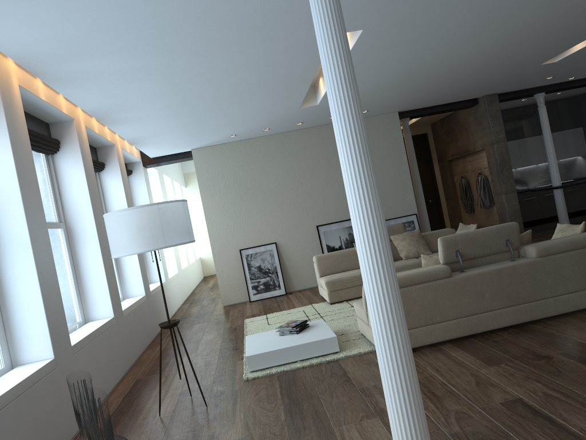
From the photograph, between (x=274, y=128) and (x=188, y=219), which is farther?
(x=274, y=128)

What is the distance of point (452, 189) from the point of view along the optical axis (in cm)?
1238

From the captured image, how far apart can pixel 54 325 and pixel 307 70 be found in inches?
145

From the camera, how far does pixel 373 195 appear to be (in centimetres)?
255

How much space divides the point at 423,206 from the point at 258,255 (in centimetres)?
352

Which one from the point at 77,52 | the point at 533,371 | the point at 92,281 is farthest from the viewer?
the point at 92,281

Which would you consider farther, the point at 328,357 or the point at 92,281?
the point at 92,281

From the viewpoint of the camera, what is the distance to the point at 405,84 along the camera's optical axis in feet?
24.7

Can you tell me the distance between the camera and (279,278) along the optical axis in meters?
9.45

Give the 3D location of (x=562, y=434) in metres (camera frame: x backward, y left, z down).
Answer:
(-2.68, -1.42, 1.13)

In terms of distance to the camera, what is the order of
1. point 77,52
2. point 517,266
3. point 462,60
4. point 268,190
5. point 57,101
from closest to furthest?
point 77,52, point 517,266, point 57,101, point 462,60, point 268,190

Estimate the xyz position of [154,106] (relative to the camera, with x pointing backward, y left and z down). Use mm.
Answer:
(-6006, 1636, -1338)

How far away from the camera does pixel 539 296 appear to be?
182 inches

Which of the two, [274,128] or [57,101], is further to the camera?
[274,128]

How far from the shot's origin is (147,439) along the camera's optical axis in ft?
12.3

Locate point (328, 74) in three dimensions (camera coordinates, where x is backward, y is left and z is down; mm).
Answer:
(-2565, -178, -736)

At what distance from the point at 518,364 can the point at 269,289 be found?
601cm

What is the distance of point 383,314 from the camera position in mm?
2542

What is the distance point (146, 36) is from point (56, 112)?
6.78 ft

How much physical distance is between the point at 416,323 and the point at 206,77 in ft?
10.5

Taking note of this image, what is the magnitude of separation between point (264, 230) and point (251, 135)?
1778 millimetres

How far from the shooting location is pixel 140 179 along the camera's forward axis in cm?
964

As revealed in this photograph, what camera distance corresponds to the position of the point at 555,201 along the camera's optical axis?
10629 mm
